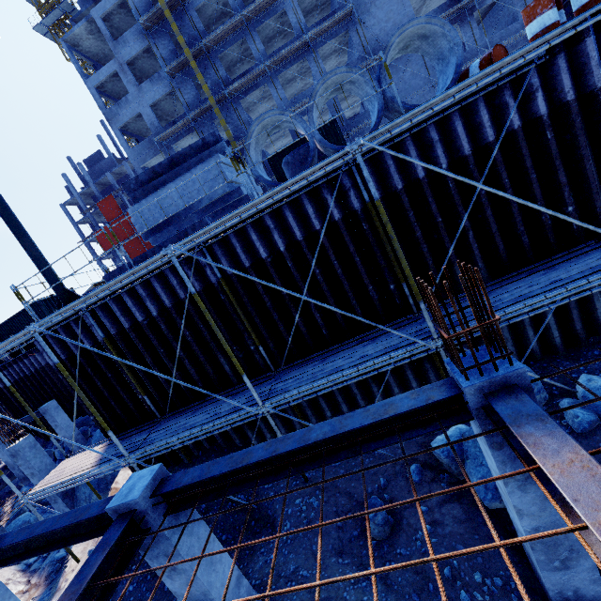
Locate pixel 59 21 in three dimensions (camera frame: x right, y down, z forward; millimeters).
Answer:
(-29983, -34776, 37406)

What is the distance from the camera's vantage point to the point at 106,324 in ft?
27.9

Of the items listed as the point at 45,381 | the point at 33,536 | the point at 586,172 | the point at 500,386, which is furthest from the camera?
the point at 45,381

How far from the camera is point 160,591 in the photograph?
6.93 metres

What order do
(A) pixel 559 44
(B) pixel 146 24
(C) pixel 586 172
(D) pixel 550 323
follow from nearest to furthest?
(A) pixel 559 44, (C) pixel 586 172, (D) pixel 550 323, (B) pixel 146 24

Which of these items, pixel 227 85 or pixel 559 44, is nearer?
pixel 559 44

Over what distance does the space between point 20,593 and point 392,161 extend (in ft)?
55.6

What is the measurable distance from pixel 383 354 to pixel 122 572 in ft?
17.3

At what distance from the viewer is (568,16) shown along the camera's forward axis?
7461mm

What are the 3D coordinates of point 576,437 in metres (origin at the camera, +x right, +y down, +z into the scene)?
(4.84, 2.40, 5.28)

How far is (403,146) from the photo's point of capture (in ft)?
21.3

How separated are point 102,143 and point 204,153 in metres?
63.1

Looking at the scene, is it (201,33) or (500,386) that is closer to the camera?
(500,386)

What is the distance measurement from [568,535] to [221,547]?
489cm

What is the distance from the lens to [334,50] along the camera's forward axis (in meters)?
28.6

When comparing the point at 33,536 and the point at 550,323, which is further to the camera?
the point at 550,323

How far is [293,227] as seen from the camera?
7.18m

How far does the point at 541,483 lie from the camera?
2.26m

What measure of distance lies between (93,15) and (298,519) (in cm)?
4130

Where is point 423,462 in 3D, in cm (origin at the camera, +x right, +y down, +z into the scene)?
(255, 337, 625)

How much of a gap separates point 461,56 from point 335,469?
954 cm

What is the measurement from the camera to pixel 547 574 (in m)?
3.68

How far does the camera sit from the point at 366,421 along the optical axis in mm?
3555
